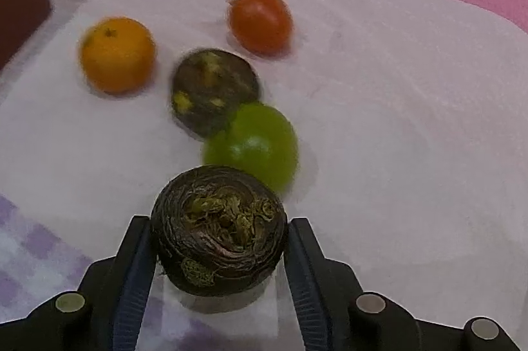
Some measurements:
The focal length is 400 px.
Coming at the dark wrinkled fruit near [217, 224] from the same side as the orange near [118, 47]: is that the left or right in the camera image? Left
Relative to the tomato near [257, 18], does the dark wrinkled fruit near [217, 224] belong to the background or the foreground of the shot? The foreground
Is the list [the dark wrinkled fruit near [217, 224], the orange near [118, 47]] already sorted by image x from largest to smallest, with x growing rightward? Yes
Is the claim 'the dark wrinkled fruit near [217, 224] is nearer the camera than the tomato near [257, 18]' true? Yes
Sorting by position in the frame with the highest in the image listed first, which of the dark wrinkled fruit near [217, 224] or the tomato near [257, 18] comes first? The tomato
